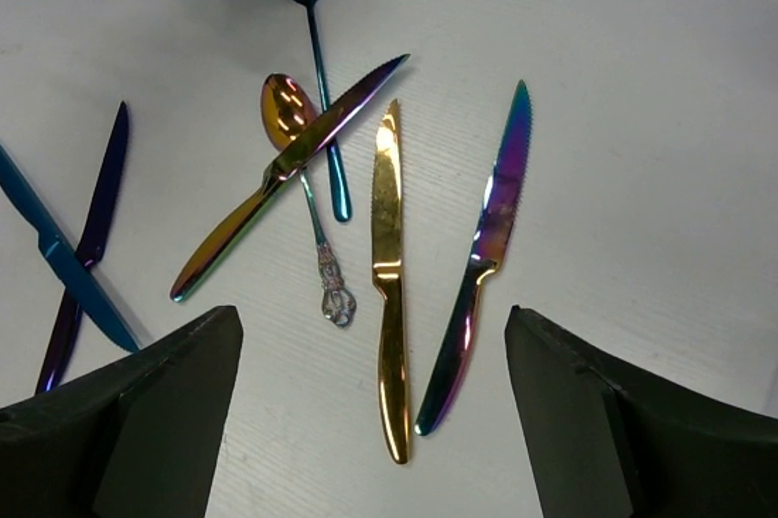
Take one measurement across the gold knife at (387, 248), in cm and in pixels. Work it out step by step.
Physical size ≈ 20.6 cm
Endpoints: (383, 117), (396, 463)
Size in pixels = √((396 − 383)² + (463 − 117)²) = 346 px
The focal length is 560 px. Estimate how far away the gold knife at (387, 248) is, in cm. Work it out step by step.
Depth = focal length × physical size / size in pixels = 560 × 20.6 / 346 = 33.3 cm
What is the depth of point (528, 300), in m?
0.315
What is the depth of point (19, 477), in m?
0.059
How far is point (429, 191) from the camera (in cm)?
33.9
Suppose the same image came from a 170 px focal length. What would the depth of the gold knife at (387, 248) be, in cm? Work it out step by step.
Depth = focal length × physical size / size in pixels = 170 × 20.6 / 346 = 10.1 cm
